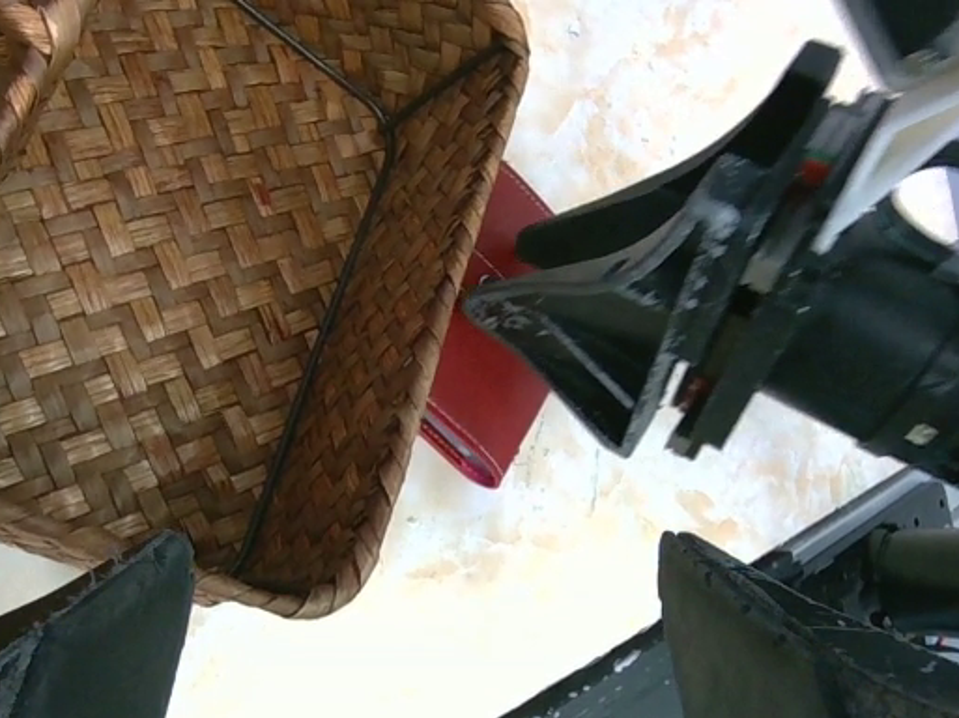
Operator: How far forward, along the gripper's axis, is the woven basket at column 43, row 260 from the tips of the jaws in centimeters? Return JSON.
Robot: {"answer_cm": 10.7}
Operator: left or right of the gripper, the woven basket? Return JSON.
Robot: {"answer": "left"}
